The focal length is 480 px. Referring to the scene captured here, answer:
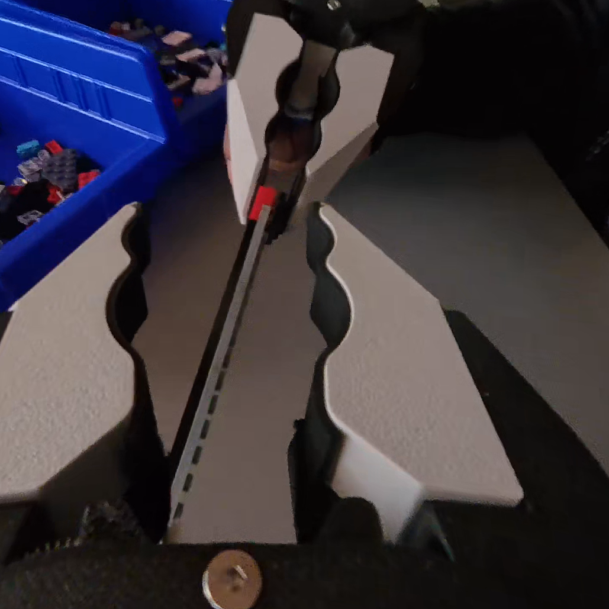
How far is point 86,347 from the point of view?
0.263ft

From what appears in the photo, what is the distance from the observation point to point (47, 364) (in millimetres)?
76

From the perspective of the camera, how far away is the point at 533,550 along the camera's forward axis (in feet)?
0.21

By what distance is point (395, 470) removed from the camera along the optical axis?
70 millimetres

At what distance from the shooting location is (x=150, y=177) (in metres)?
0.30

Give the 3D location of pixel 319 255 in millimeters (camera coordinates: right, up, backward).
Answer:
(3, 13, -125)

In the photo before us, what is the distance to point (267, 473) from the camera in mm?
227

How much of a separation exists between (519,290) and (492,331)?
3.7 cm

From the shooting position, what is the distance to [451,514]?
6.7 cm

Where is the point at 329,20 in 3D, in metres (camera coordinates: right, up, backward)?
(0.011, 0.135, -0.218)

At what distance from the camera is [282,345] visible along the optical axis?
0.27m

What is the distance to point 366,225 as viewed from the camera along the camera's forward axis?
0.33m

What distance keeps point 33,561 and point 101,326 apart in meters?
0.04

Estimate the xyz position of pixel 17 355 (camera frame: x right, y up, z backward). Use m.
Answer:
(-0.050, -0.009, -0.077)
